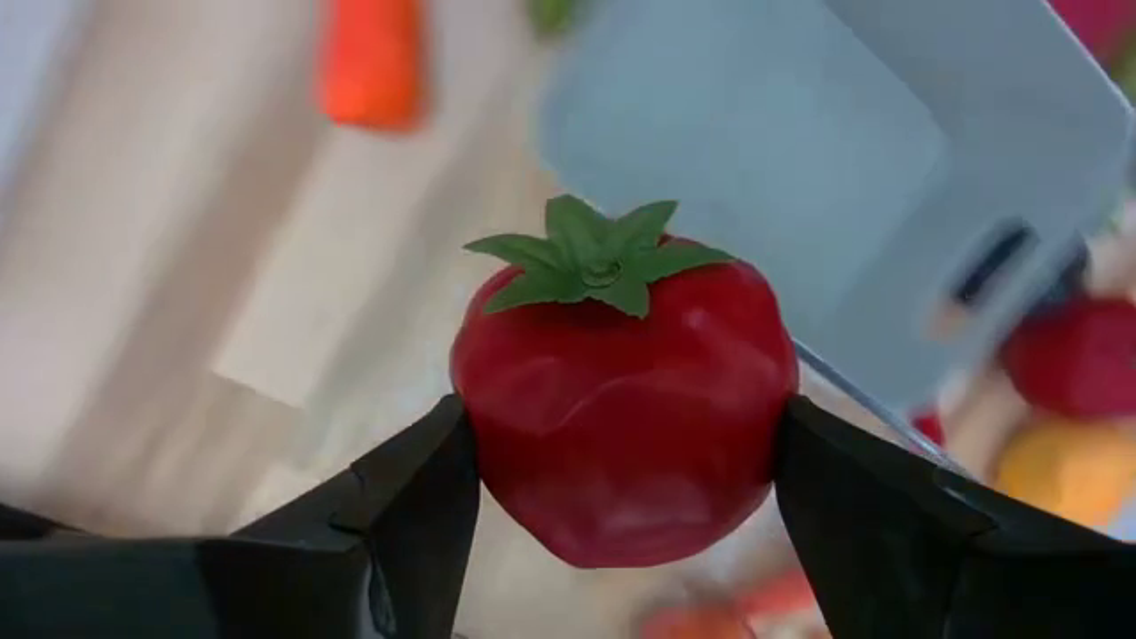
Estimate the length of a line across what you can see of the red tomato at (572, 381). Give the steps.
Physical size ≈ 5.9 cm
Opposite edges: (452, 375), (792, 392)
Size in the image = √((792 - 452)² + (392 - 375)²) = 340 px
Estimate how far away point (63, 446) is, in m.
0.26
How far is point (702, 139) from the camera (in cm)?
26.0
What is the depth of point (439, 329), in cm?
27.0
